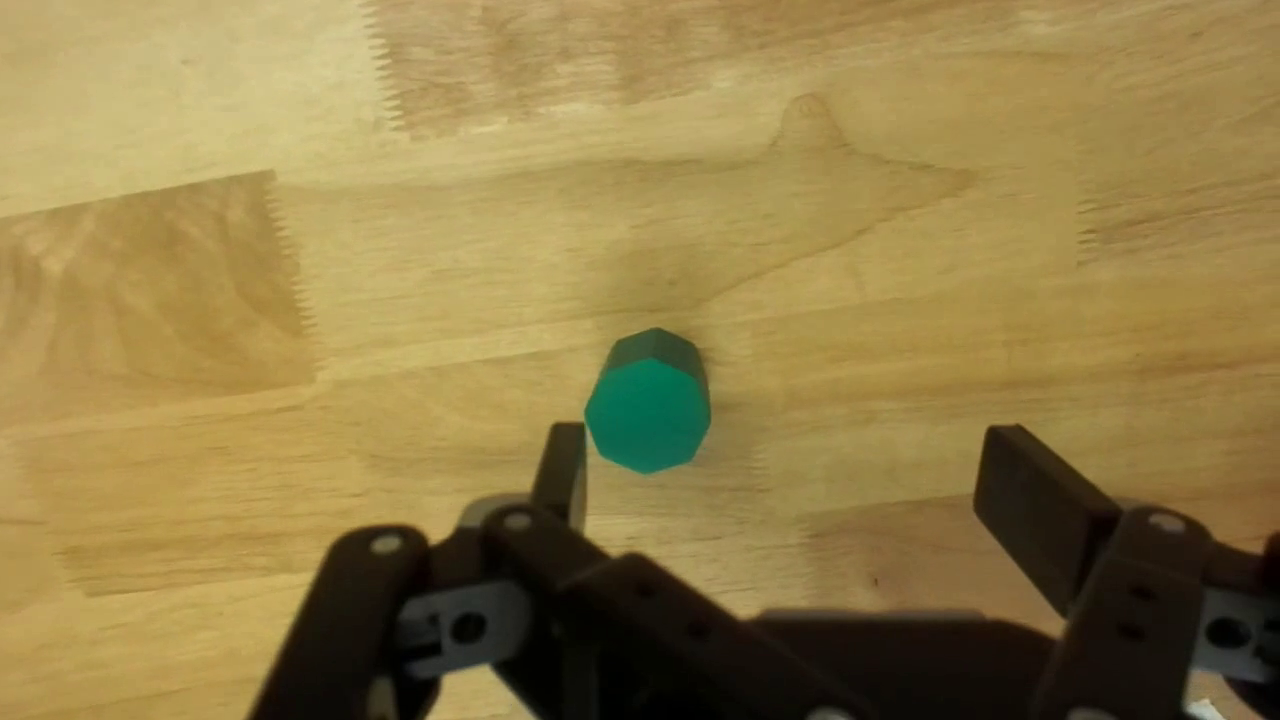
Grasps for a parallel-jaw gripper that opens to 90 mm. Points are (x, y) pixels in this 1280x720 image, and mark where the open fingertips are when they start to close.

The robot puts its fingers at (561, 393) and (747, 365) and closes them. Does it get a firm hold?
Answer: Yes

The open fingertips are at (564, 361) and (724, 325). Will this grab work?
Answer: Yes

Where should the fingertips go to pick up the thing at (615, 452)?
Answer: [[568, 376], [736, 399]]

